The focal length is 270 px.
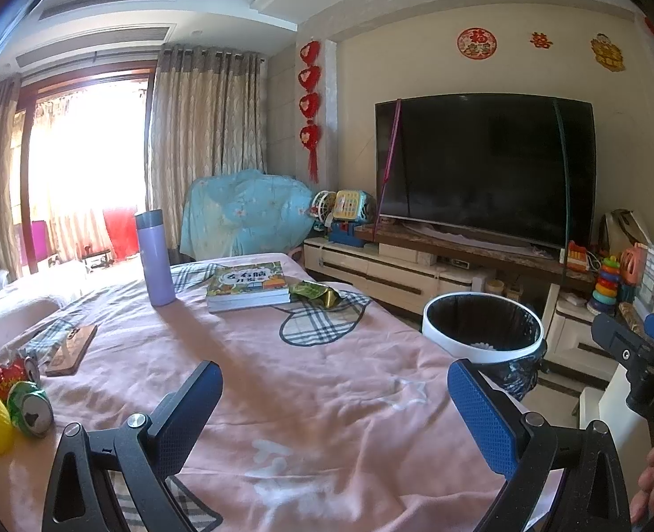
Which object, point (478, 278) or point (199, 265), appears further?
point (478, 278)

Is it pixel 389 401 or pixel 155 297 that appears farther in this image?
pixel 155 297

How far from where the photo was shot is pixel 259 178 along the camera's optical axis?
2.133 metres

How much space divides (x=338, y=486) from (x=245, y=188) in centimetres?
214.2

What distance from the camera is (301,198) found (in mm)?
1931

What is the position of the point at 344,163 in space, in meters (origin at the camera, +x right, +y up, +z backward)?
(0.126, 0.771, -1.965)

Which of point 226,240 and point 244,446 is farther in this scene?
point 226,240

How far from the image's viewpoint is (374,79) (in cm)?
158.9

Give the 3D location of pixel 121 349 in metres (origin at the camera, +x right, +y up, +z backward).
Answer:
(-0.339, -0.130, -0.343)

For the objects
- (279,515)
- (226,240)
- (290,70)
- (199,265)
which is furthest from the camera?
(290,70)

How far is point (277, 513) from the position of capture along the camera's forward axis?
141 mm

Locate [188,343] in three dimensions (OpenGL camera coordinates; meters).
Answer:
(-0.218, -0.117, -0.378)

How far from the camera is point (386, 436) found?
0.711 ft

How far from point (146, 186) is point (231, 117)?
1044 millimetres

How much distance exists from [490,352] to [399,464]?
19.6 cm

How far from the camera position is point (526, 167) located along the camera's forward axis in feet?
3.152

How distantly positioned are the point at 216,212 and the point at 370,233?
1.168 m

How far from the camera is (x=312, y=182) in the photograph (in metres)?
2.117

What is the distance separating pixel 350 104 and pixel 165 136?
1.600 meters

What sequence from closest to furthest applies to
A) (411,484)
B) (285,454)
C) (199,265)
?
(411,484), (285,454), (199,265)

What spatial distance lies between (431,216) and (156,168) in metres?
2.227

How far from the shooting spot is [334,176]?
2033 millimetres

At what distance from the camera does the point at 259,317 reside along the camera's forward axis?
46.1cm
